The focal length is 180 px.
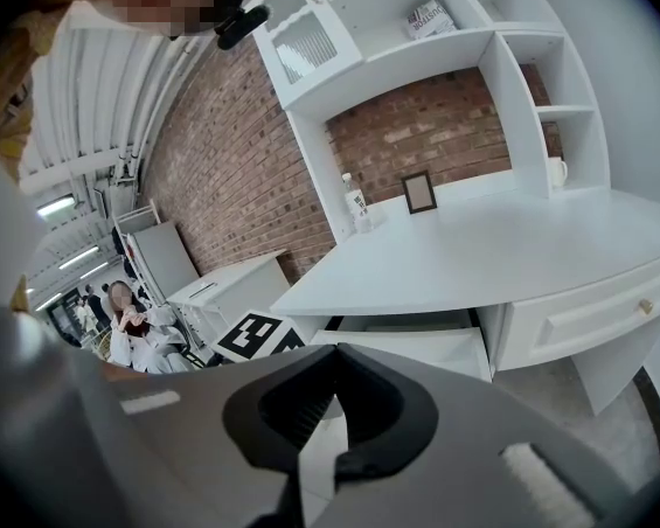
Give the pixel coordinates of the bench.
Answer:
[522, 241]

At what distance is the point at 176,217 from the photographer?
170.3cm

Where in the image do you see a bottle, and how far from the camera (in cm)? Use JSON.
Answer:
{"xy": [356, 203], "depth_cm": 58.4}

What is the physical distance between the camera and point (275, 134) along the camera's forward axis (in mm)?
811

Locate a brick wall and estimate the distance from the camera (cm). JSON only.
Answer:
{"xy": [252, 172], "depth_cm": 98.1}

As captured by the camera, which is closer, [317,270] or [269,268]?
[317,270]

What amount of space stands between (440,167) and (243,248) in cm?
140.3

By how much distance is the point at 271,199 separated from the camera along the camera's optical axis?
101.7 centimetres

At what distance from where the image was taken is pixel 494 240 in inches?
9.64

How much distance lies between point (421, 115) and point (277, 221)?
0.949m

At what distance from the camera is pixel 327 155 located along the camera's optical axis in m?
0.643

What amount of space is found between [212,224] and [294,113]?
1327 millimetres

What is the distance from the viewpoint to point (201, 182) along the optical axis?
123.2 cm

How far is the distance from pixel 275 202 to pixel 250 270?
0.435 metres

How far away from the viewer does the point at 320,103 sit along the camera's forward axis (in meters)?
0.484

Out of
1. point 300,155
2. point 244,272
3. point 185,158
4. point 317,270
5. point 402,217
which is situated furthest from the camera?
point 185,158

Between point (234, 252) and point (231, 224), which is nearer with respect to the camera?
point (231, 224)

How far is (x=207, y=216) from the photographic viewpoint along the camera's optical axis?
138.6 centimetres

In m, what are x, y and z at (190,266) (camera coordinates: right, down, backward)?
(-1.660, 0.047, -1.811)

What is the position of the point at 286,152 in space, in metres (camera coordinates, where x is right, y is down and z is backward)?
(-0.237, -0.597, -0.837)
